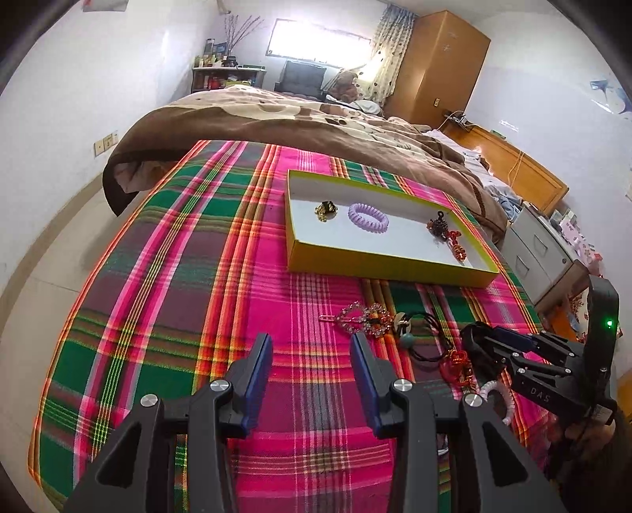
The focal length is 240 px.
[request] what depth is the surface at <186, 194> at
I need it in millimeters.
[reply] 251 millimeters
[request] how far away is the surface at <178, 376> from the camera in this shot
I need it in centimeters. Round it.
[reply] 13 centimeters
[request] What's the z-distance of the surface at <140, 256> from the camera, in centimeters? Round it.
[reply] 17 centimeters
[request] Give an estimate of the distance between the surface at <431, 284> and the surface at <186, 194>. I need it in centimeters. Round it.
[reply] 30 centimeters
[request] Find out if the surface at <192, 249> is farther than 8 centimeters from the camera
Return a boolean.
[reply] true
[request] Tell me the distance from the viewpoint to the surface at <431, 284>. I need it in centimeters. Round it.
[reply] 25 centimeters
